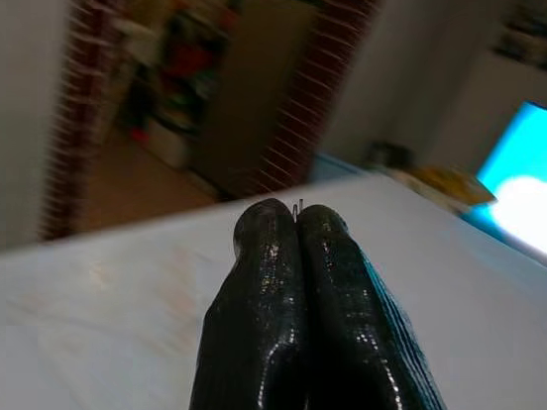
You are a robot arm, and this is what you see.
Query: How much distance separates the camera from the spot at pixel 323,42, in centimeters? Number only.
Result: 108.1
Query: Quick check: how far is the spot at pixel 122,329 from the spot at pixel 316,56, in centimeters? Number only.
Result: 101.4
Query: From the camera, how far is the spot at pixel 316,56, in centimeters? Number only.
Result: 110.8
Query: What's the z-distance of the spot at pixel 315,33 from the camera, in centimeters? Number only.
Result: 108.7
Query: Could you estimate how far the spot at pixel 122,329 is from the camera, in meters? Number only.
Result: 0.244
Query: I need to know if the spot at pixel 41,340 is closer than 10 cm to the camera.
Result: Nope
